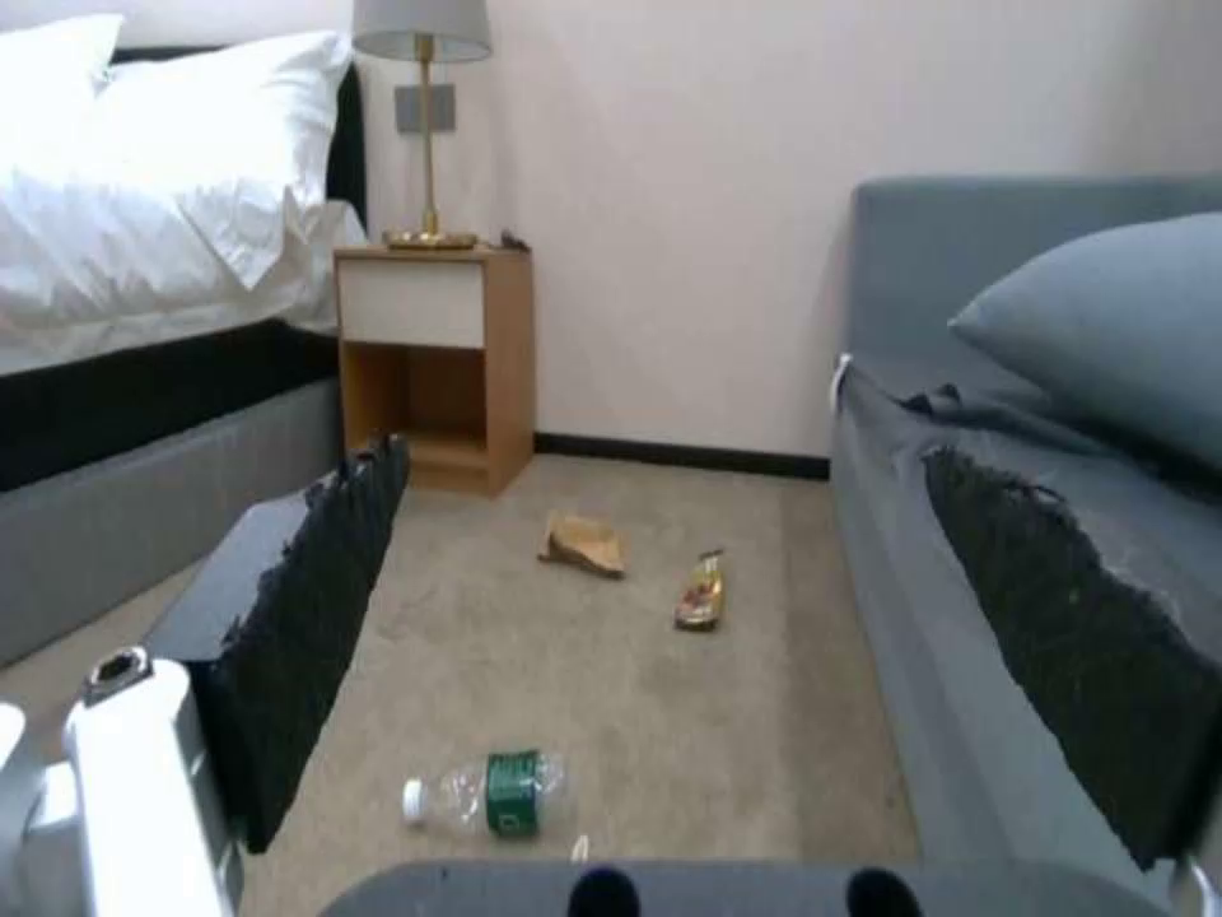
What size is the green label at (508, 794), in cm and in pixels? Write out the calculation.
Actual size ≈ 5.5 cm
Edges: (486, 794), (536, 794)
Apparent size = 536 - 486 = 50 px
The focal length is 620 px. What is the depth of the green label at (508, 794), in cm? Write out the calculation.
Depth = focal length · actual size / apparent size = 620 · 5.5 / 50 = 68.2 cm
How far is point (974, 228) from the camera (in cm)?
135.8
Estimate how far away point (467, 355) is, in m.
1.755
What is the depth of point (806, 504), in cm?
153.0
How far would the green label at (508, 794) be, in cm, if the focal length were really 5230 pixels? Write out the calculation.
Depth = focal length · actual size / apparent size = 5230 · 5.5 / 50 = 575.3 cm
